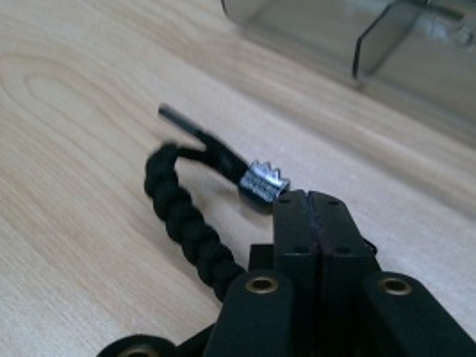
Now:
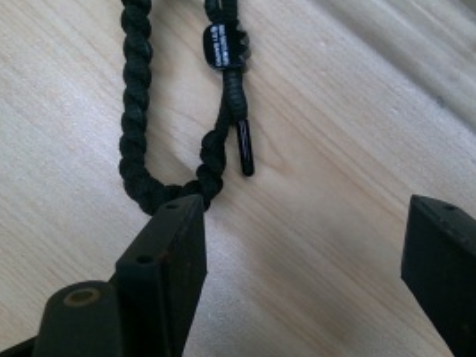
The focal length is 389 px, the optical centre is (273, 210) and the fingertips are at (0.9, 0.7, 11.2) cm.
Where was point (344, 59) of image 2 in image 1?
[373, 190]
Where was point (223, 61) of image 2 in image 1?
[268, 199]
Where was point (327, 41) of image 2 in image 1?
[354, 177]
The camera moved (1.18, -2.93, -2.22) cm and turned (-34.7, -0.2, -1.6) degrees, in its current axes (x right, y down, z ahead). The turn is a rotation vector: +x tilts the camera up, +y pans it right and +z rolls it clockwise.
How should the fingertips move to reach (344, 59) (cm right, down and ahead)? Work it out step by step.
In image 1: (373, 190)
Lens distortion: small
Corrected for the turn = (373, 190) rotated by (34.7, 0.2, 1.6) degrees = (405, -86)
Shift in y = -86 - 59 = -145 px
Pixels from centre = -86 - 210 = -296 px
Depth = (focal length * move down - pixels from centre * move ahead) / shift = (389 * (-2.93) - (-296) * (-2.22)) / (-145) = (-1139.77 - 657.12) / (-145) = -1796.89 / (-145) = 12.4 cm
Right of the camera = (x - centre x) * depth / focal length = (344 - 273) * 12.4 / 389 = 2.3 cm
Down from the camera = (y - centre y) * depth / focal length = (59 - 210) * 12.4 / 389 = -4.8 cm
From the fingertips = (right, down, depth) - fingertips = (2.3, -4.8, 12.4) - (0.9, 0.7, 11.2) = (1.4, -5.5, 1.2) cm
Between the fingers? no
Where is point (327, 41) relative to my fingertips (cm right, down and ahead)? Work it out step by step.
In image 1: (354, 177)
Lens distortion: small
Corrected for the turn = (354, 177) rotated by (34.7, 0.2, 1.6) degrees = (384, -108)
Shift in y = -108 - 41 = -149 px
Pixels from centre = -108 - 210 = -318 px
Depth = (focal length * move down - pixels from centre * move ahead) / shift = (389 * (-2.93) - (-318) * (-2.22)) / (-149) = (-1139.77 - 705.96) / (-149) = -1845.73 / (-149) = 12.4 cm
Right of the camera = (x - centre x) * depth / focal length = (327 - 273) * 12.4 / 389 = 1.7 cm
Down from the camera = (y - centre y) * depth / focal length = (41 - 210) * 12.4 / 389 = -5.4 cm
From the fingertips = (right, down, depth) - fingertips = (1.7, -5.4, 12.4) - (0.9, 0.7, 11.2) = (0.8, -6.1, 1.2) cm
Between the fingers? no
